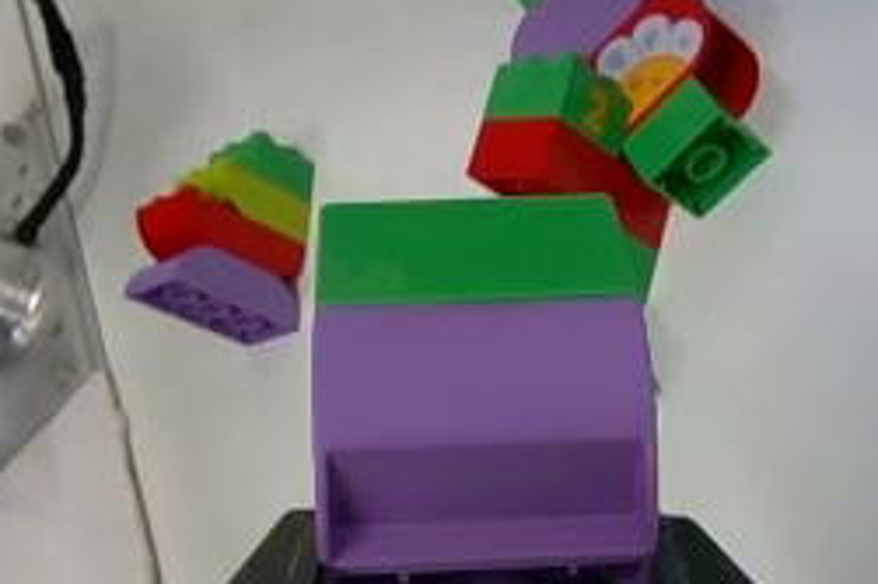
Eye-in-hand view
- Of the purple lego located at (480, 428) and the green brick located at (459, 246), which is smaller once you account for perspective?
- the green brick
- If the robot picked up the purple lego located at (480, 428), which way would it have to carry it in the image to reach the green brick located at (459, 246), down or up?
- up
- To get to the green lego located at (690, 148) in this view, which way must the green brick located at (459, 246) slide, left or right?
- right
